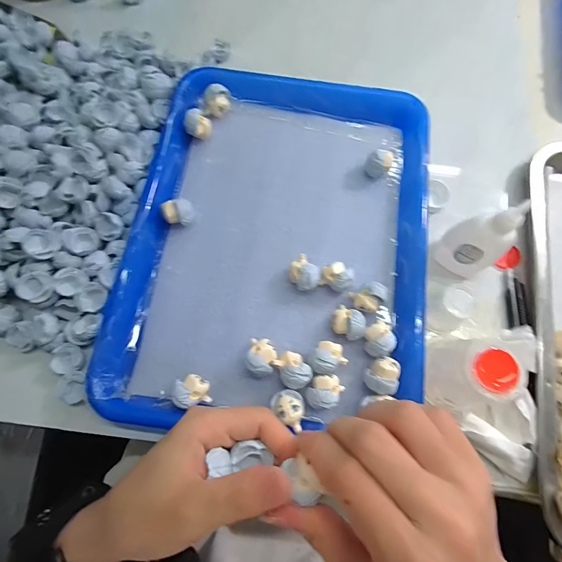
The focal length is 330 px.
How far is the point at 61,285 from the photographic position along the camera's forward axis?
0.27 m

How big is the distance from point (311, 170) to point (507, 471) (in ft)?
0.97

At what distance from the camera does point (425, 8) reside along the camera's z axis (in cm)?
41.0

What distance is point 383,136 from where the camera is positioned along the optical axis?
334 mm

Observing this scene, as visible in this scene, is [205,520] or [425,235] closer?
[205,520]

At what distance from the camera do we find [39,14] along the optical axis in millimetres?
370

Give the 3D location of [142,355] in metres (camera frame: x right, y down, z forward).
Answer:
(-0.114, 0.061, 0.275)

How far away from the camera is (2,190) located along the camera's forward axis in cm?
27.4

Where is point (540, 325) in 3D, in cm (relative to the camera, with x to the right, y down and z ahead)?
(21.3, 3.6, 27.4)

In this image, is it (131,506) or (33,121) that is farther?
(33,121)

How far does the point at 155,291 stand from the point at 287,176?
0.16 metres

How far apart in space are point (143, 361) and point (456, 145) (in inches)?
14.53

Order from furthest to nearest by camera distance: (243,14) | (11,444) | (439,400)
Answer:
(11,444), (243,14), (439,400)

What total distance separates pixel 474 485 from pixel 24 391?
1.039ft

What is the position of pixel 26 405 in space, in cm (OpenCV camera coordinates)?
(-20.3, 9.9, 26.8)

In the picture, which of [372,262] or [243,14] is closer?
[372,262]

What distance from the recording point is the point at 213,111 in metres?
0.33

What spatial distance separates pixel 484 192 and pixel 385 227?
104mm

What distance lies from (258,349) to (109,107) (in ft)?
0.85

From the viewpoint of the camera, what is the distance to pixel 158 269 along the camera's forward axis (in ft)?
0.97

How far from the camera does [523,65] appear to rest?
0.38 m

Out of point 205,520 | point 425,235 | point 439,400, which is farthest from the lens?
point 425,235

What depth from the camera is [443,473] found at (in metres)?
0.14
